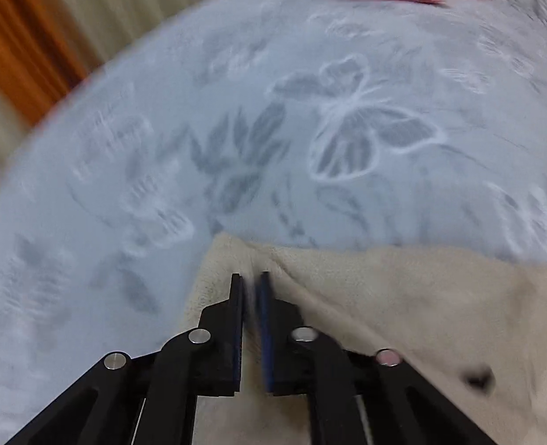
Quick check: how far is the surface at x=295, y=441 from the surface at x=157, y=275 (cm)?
12.0 centimeters
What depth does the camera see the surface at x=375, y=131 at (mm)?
175 millimeters
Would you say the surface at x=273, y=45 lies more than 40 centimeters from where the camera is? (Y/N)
N
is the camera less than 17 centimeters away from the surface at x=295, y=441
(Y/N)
Y
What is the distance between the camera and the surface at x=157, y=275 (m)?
0.150 meters
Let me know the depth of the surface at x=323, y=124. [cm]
18.6 centimeters
